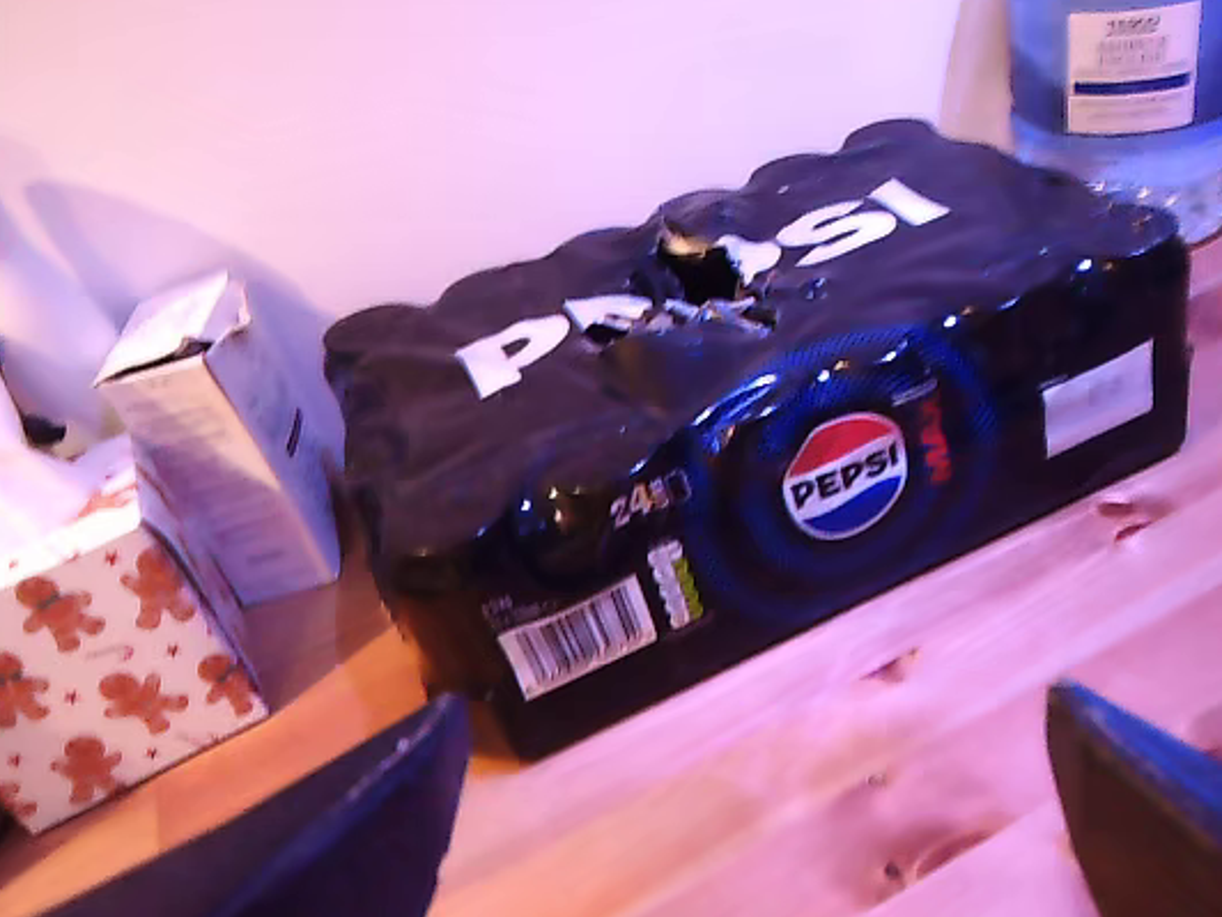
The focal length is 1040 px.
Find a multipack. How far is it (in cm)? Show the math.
Position in the image: (772, 421)
Edges: (371, 562), (1187, 264)
Size in the image = √((1187 - 371)² + (562 - 264)²) = 869 px
Actual size ≈ 37.5 cm
Distance from the camera = focal length × actual size / size in the image = 1040 × 37.5 / 869 = 44.9 cm
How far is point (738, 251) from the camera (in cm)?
54.1
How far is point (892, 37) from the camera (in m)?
0.66
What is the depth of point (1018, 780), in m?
0.40
